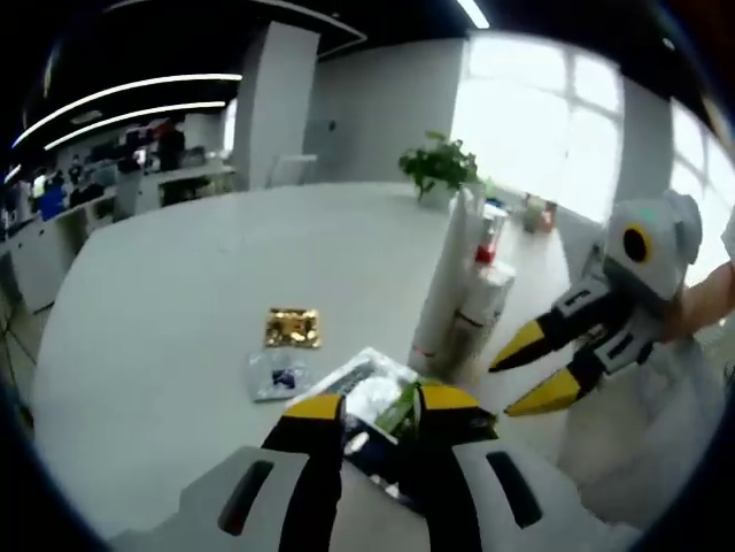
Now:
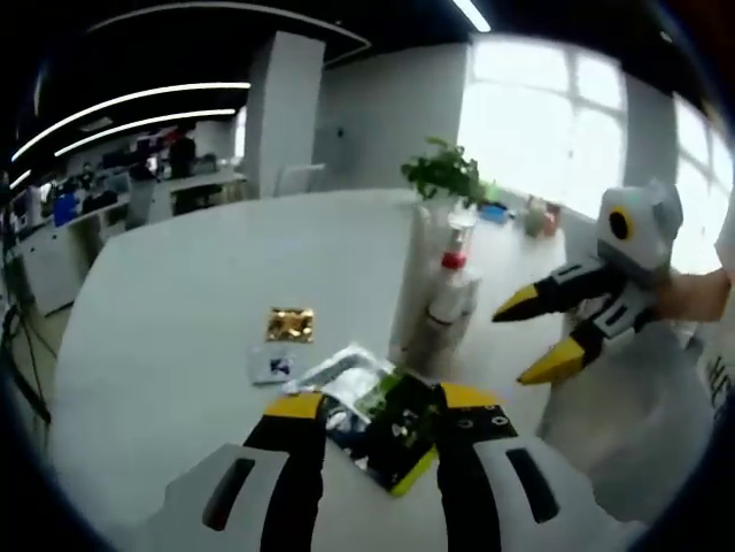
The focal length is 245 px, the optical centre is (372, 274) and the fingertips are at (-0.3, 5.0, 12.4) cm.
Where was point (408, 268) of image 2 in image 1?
[443, 262]
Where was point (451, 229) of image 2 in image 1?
[484, 219]
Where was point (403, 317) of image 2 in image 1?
[431, 319]
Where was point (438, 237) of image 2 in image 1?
[474, 228]
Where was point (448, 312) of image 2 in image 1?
[481, 312]
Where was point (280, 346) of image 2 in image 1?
[282, 353]
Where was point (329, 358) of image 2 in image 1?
[339, 367]
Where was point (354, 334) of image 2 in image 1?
[366, 338]
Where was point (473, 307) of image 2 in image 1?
[502, 308]
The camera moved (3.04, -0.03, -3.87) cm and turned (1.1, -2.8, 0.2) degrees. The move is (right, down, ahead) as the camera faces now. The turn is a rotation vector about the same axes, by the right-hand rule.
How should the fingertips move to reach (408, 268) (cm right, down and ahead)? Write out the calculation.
Same point in image 1: (443, 262)
Lens distortion: small
Without the rotation = (443, 262) rotated by (-1.1, 2.8, -0.2) degrees = (456, 266)
Disparity in x = 456 − 408 = 48 px
Pixels from centre = 456 − 372 = 84 px
Depth = (focal length × move right − pixels from centre × move ahead) ÷ disparity = (245 × 3.04 − 84 × (-3.87)) ÷ 48 = (744.8 − (-325.08)) ÷ 48 = 1069.88 ÷ 48 = 22.3 cm
Right of the camera = (x − centre x) × depth ÷ focal length = (408 − 372) × 22.3 ÷ 245 = 3.3 cm
Down from the camera = (y − centre y) × depth ÷ focal length = (268 − 274) × 22.3 ÷ 245 = -0.5 cm
From the fingertips = (right, down, depth) − fingertips = (3.3, -0.5, 22.3) − (-0.3, 5.0, 12.4) = (3.6, -5.5, 9.9) cm
Between the fingers? no
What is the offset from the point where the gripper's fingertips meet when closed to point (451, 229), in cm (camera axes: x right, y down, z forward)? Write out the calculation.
Same point in image 1: (484, 219)
Lens distortion: too large to triangulate
Depth by eye ≈ 23.4 cm
Right of the camera ≈ 7.9 cm
Down from the camera ≈ -4.6 cm
From the fingertips = (right, down, depth) − fingertips = (7.9, -4.6, 23.4) − (-0.3, 5.0, 12.4) = (8.2, -9.6, 11.0) cm
Between the fingers? no
